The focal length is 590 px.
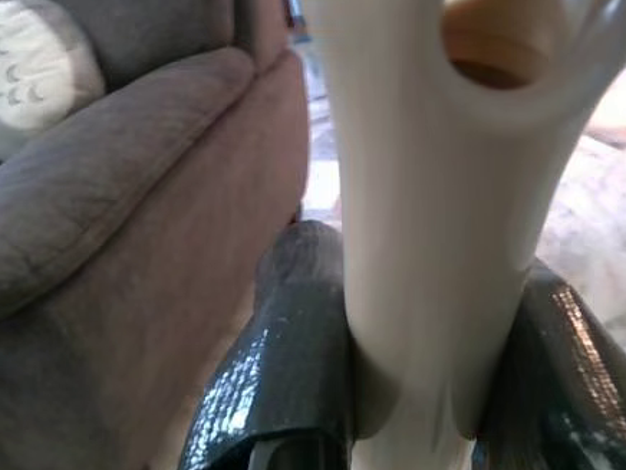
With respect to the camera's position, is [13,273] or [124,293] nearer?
[13,273]

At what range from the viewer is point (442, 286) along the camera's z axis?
61 millimetres

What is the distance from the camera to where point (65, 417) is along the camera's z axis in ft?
2.69

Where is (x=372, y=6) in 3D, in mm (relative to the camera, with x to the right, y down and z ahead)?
(6, -23, 58)

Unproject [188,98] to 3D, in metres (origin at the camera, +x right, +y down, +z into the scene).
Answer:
(-0.191, -0.213, 0.919)

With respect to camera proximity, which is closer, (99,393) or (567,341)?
(567,341)

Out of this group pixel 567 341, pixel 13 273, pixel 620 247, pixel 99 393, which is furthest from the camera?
pixel 620 247

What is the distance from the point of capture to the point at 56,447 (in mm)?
848

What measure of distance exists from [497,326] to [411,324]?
1.1cm

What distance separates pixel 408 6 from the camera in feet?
0.19

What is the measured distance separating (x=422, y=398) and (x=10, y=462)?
3.213 ft

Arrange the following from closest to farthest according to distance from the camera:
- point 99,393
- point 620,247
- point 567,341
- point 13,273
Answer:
1. point 567,341
2. point 13,273
3. point 99,393
4. point 620,247

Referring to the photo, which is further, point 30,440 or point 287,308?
point 30,440

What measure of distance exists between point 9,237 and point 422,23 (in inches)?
26.67

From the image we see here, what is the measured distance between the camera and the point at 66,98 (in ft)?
3.17

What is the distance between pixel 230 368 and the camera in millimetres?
67

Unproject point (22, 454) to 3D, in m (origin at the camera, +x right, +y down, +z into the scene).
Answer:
(-0.409, 0.310, 0.870)

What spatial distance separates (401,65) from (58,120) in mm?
1012

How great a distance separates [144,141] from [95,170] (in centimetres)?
8.1

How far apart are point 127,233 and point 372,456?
759mm

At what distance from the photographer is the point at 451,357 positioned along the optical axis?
0.222ft

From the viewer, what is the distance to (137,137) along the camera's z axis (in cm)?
84.1

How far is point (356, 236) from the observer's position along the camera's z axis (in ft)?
0.21
